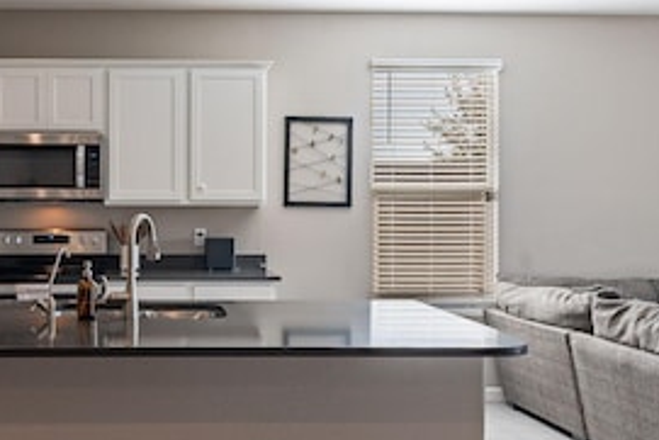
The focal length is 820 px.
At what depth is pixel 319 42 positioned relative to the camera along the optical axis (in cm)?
566

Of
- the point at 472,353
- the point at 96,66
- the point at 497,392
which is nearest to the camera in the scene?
the point at 472,353

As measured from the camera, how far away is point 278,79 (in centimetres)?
559

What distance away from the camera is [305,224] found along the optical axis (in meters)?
5.68

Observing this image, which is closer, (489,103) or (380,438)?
(380,438)

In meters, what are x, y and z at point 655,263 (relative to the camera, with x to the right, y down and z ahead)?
(2.17, 0.29, 6.19)

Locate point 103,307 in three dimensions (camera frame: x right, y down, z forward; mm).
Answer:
(-1019, 397, 3591)

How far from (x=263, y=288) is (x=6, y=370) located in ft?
8.22

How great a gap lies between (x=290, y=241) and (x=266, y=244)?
168 mm

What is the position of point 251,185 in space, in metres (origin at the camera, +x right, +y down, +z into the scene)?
(-0.51, -0.22, 5.21)

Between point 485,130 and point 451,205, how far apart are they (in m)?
0.57

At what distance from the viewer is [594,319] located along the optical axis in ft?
15.4

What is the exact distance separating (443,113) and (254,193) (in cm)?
150

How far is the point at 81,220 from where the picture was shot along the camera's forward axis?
528 cm

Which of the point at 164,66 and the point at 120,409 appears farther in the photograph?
the point at 164,66

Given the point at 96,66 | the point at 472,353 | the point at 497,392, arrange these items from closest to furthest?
1. the point at 472,353
2. the point at 96,66
3. the point at 497,392

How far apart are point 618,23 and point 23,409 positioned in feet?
16.4

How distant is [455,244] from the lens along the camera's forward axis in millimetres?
5888

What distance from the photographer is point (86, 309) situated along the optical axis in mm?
2970

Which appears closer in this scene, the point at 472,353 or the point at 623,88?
the point at 472,353

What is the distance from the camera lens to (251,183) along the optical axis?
5215 mm

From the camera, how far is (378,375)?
292 centimetres

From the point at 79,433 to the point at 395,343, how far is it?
1093 mm
